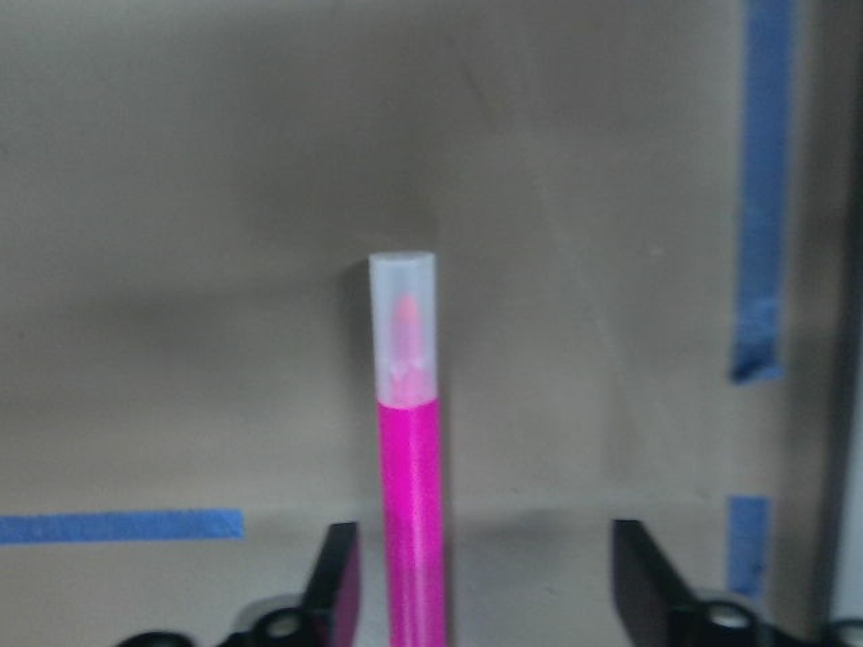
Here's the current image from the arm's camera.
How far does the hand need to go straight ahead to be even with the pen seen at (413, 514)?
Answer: About 1.0 inches.
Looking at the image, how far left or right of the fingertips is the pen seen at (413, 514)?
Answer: Left 0.7 inches.
